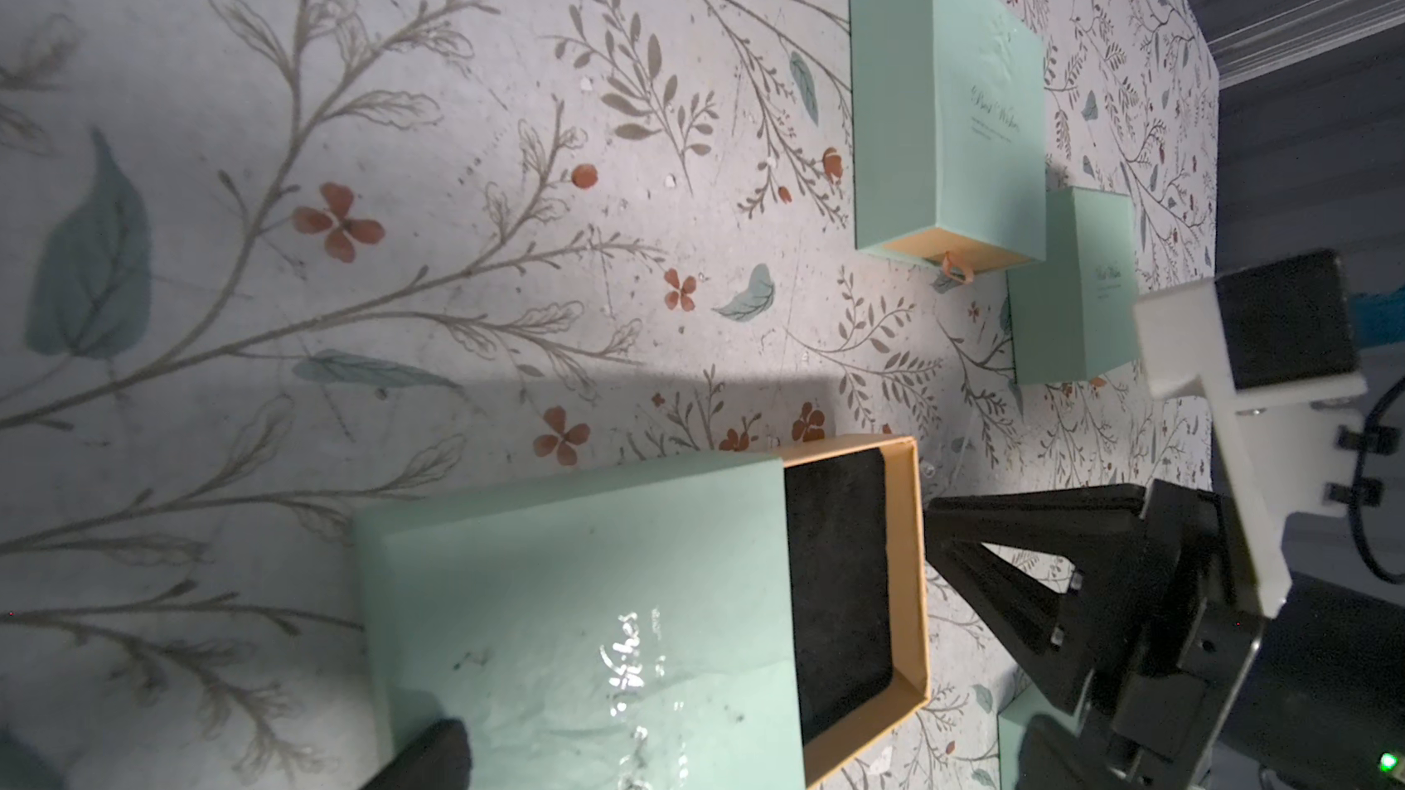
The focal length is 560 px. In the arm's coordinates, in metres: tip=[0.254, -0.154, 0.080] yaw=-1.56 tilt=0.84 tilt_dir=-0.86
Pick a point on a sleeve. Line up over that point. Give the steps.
Sleeve: at (582, 624)
Spot straight below the gripper: (664, 702)
Gap right in the image ≈ -0.018 m
Gap up in the image ≈ 0.018 m
Image right, in the arm's axes = (cos(yaw), sin(yaw)) = (cos(-1.56), sin(-1.56)) = (0.011, -1.000)
Image up, in the arm's axes = (-sin(yaw), cos(yaw)) = (1.000, 0.011)
Move = gap right * image right + gap up * image up = -0.018 * (0.011, -1.000) + 0.018 * (1.000, 0.011) = (0.018, 0.018) m
Target = tip + move = (0.254, -0.154) + (0.018, 0.018) = (0.272, -0.136) m
Distance to move = sqrt(0.018^2 + 0.018^2) = 0.025 m
Lined up before moving (within 0.02 m)? 0.025 >= 0.02, so no
